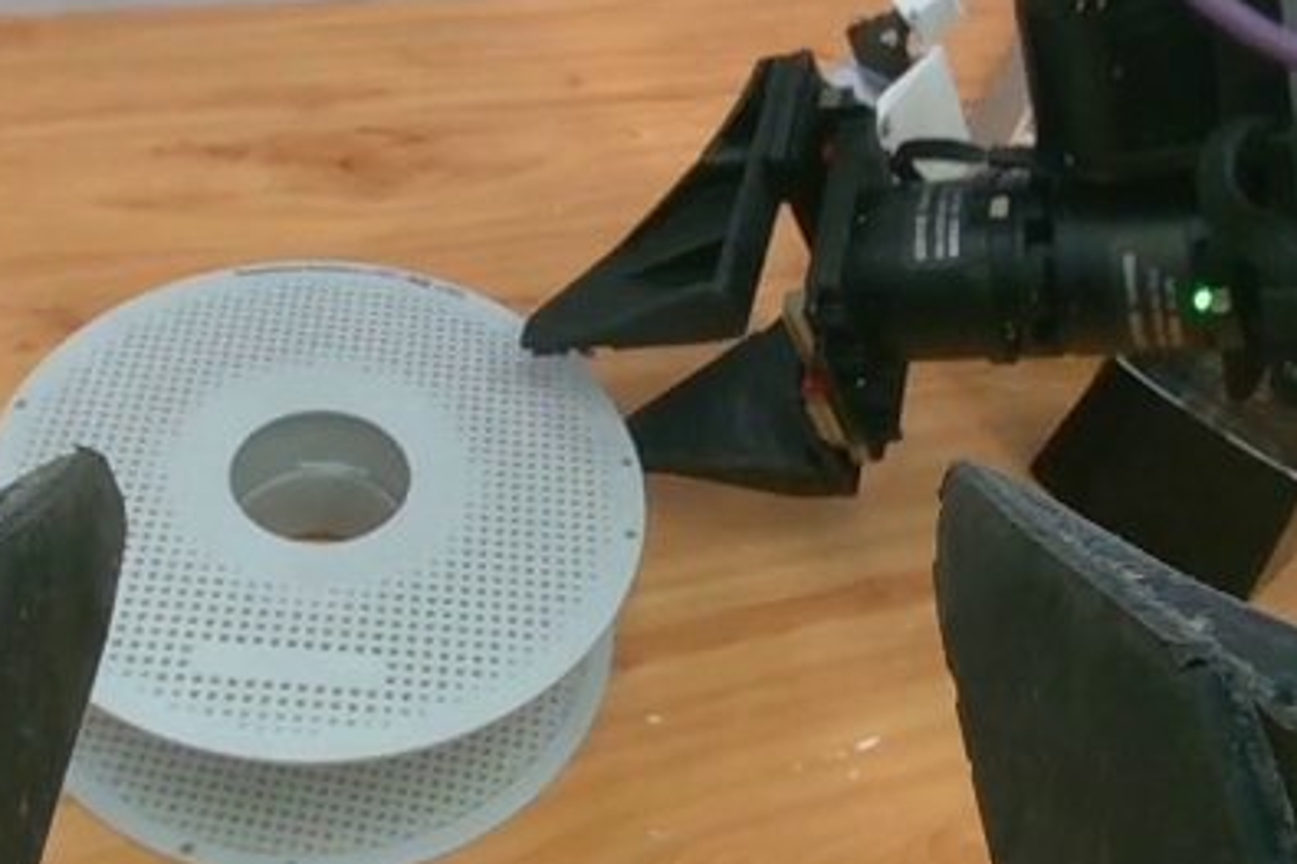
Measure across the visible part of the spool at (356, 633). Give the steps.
Real size ≈ 20.2 cm
Endpoints: (248, 269), (423, 857)
Size in pixels = √((423 - 248)² + (857 - 269)²) = 613 px
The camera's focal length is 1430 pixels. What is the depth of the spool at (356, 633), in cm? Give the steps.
Distance = focal length · real size / size in pixels = 1430 · 20.2 / 613 = 47.1 cm
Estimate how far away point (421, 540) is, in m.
0.415
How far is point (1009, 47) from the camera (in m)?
0.771
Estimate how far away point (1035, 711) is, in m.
0.120
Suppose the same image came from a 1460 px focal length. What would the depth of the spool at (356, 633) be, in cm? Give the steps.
Distance = focal length · real size / size in pixels = 1460 · 20.2 / 613 = 48.1 cm
